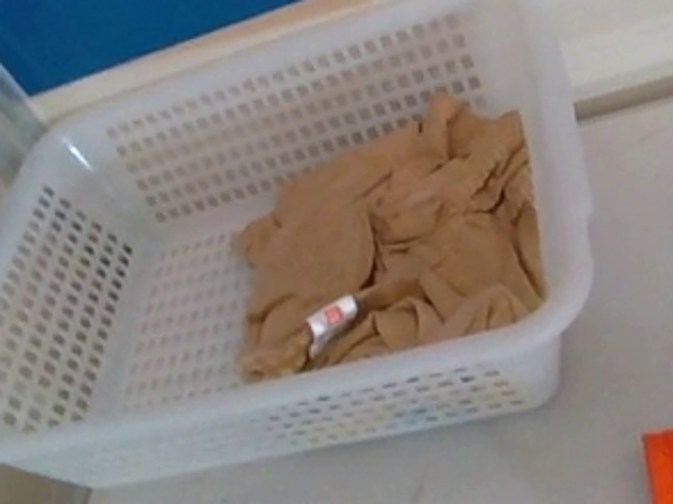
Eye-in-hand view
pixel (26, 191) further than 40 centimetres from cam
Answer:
yes
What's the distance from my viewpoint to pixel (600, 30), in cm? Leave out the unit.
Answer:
53.2
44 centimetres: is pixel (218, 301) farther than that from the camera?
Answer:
yes
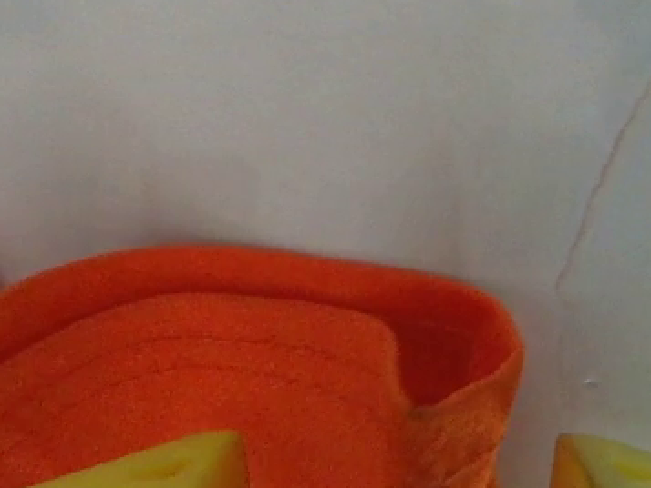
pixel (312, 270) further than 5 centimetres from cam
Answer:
yes
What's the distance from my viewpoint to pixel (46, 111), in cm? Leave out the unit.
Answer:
12.6
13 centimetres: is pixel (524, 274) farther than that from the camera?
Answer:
no
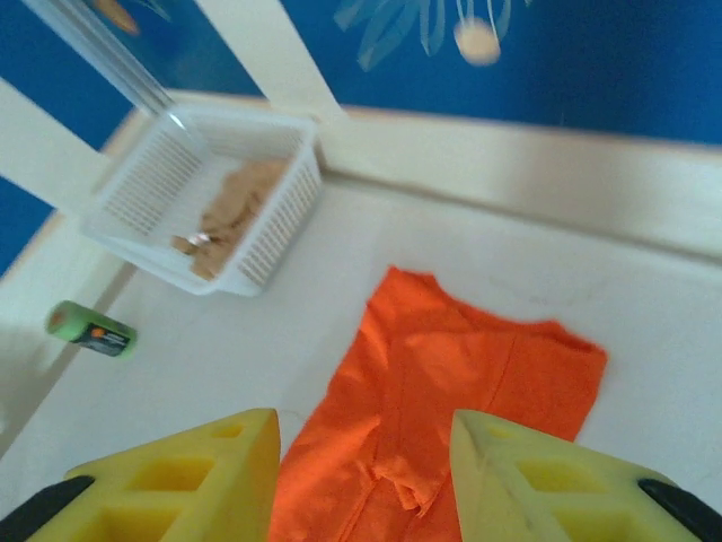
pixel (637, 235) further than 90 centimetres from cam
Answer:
no
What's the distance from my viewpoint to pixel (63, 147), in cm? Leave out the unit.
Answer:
66.2
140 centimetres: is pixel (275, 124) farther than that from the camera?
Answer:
no
